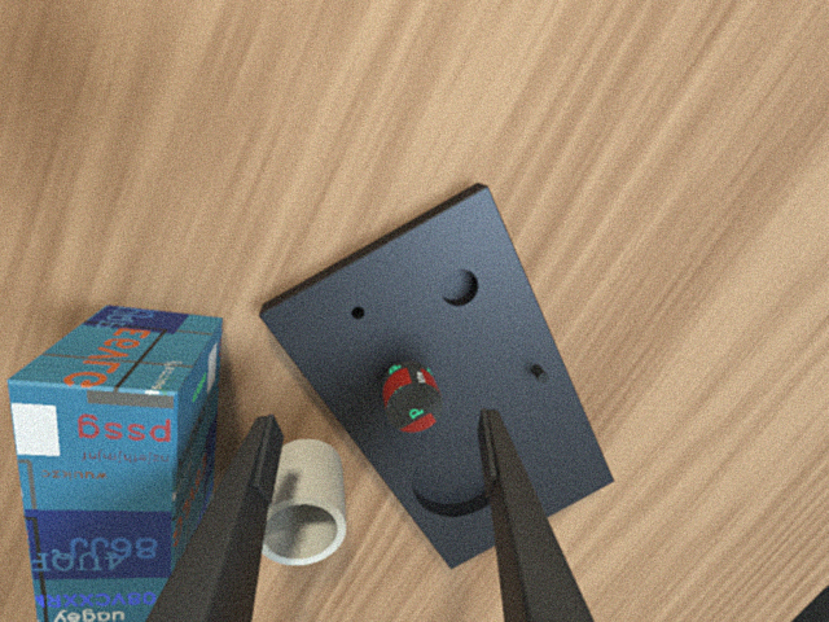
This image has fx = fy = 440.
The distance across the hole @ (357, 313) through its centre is 0.5 cm.
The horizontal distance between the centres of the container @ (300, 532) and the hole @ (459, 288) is 10.6 cm.
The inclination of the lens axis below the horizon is 66 degrees.
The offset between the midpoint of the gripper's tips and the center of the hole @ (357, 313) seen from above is 2.2 cm.
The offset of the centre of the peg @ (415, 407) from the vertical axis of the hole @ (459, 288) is 4.4 cm.
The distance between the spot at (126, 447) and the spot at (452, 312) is 11.0 cm.
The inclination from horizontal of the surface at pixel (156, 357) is 90 degrees.
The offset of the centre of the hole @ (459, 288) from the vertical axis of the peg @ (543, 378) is 5.1 cm.
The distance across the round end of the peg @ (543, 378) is 0.5 cm.
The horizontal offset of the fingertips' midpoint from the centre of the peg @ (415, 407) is 1.8 cm.
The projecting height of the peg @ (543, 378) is 0.7 cm.
